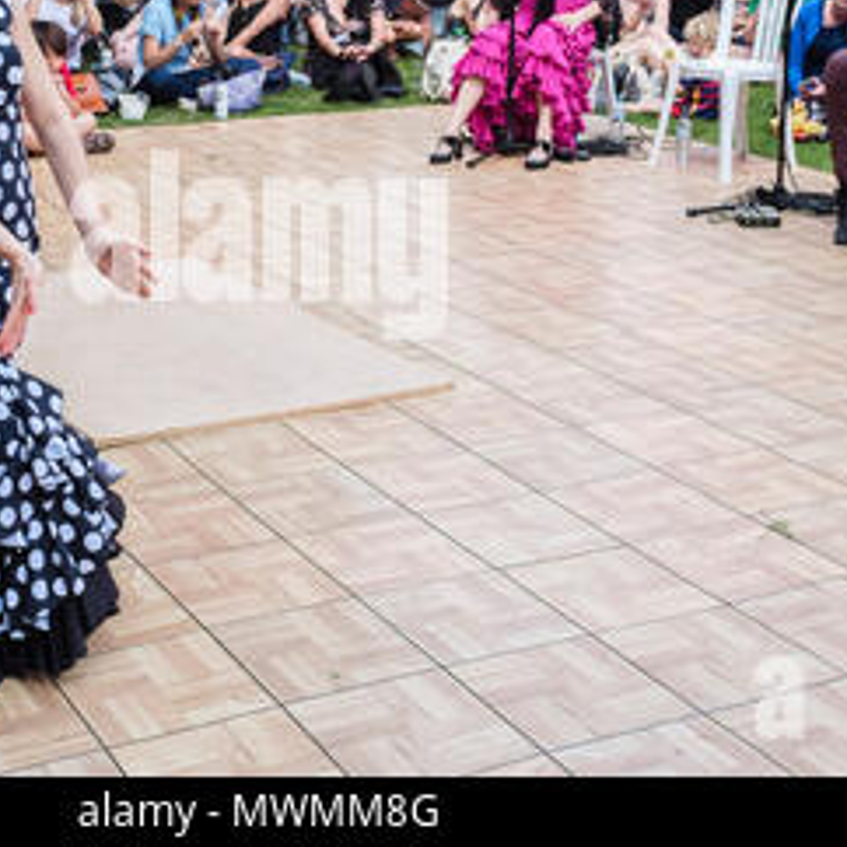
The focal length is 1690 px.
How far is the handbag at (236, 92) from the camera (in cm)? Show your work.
Opposite edges: (197, 96), (264, 84)
Actual size ≈ 39.0 cm
Apparent size = √((264 - 197)² + (96 - 84)²) = 68 px
Distance = focal length · actual size / apparent size = 1690 · 39.0 / 68 = 969.3 cm
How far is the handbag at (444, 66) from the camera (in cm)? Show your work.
Opposite edges: (455, 38), (434, 101)
Actual size ≈ 39.2 cm
Apparent size = √((455 - 434)² + (101 - 38)²) = 66 px
Distance = focal length · actual size / apparent size = 1690 · 39.2 / 66 = 1003.8 cm
